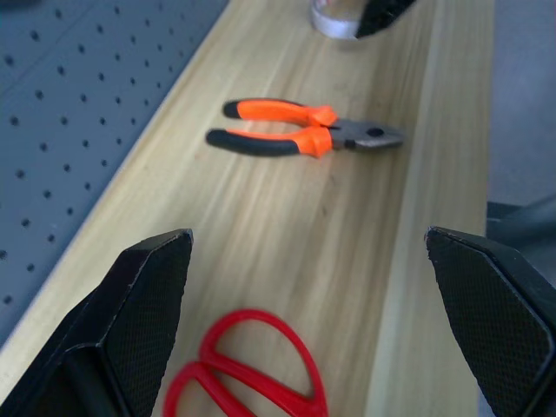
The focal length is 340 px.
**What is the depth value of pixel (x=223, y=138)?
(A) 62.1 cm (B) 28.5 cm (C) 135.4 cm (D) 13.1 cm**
B

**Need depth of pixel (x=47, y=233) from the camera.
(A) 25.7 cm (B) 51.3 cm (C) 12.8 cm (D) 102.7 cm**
A

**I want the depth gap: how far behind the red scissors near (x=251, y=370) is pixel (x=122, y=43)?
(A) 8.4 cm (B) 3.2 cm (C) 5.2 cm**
A

